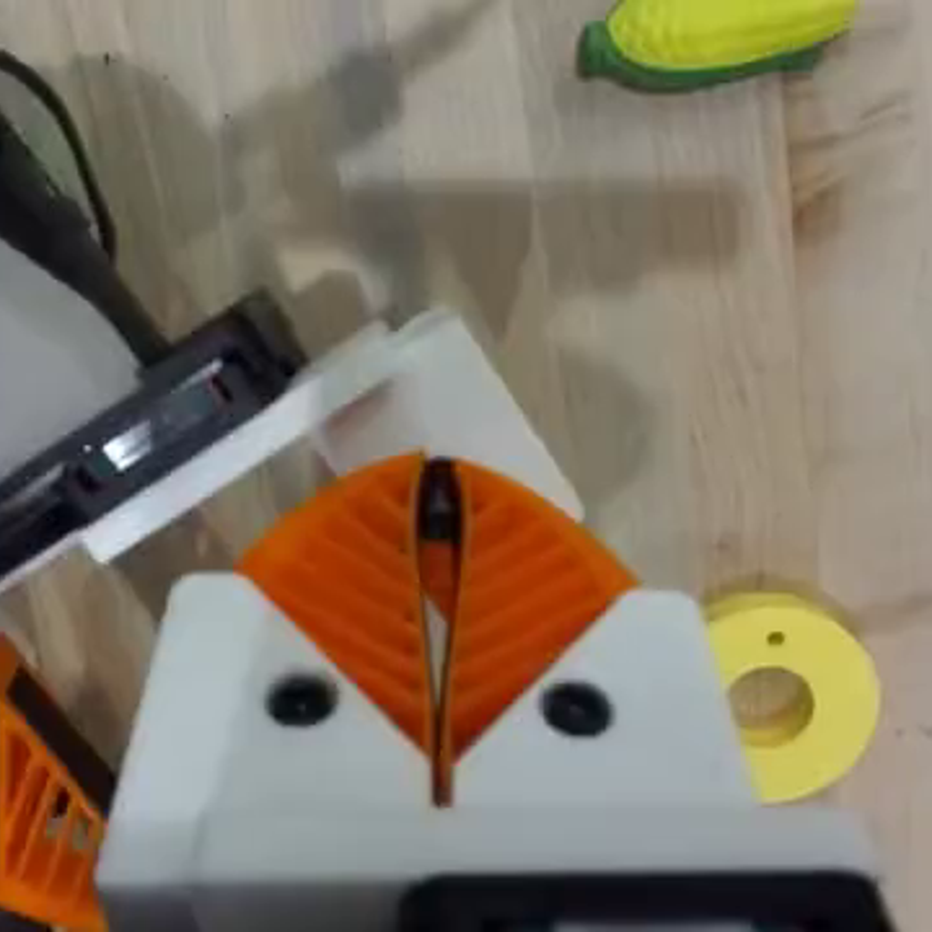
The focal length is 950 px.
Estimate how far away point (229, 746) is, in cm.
12.4
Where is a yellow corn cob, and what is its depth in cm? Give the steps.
Position in the image: (708, 40)
Edges: (578, 46), (824, 46)
Size in pixels = 824 - 578 = 246 px
Real size ~ 8.2 cm
Distance from the camera = focal length * real size / size in pixels = 950 * 8.2 / 246 = 31.7 cm
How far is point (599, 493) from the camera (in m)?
0.379
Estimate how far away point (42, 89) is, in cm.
34.5
